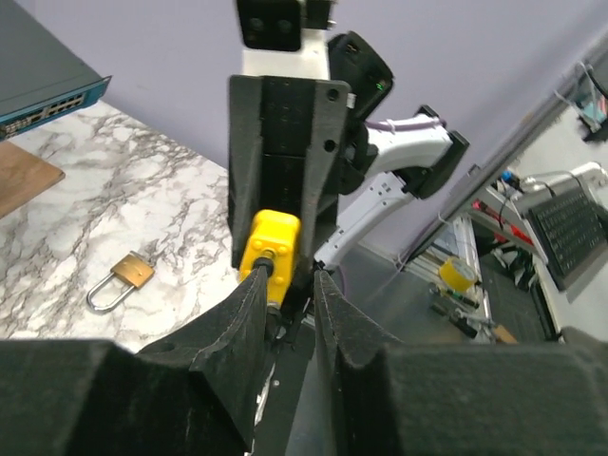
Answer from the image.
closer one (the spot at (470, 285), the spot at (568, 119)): The spot at (470, 285).
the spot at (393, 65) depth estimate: 72.2 cm.
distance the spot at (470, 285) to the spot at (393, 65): 62.6 cm.
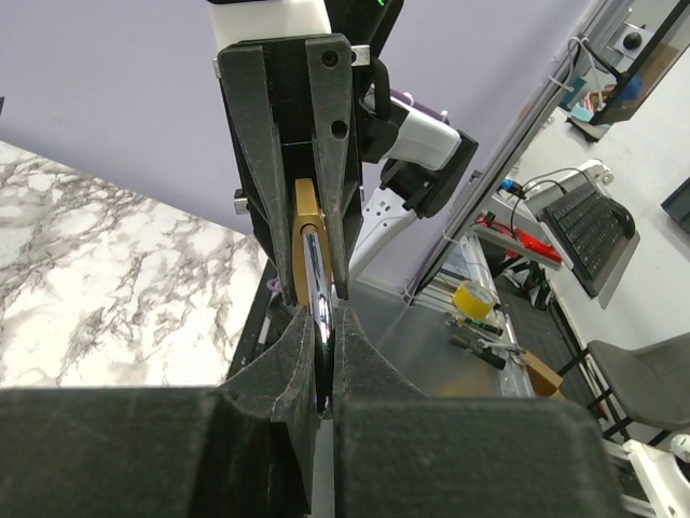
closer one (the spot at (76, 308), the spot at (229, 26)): The spot at (229, 26).
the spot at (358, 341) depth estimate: 10.8 cm.
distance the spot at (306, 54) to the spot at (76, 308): 58.6 cm.
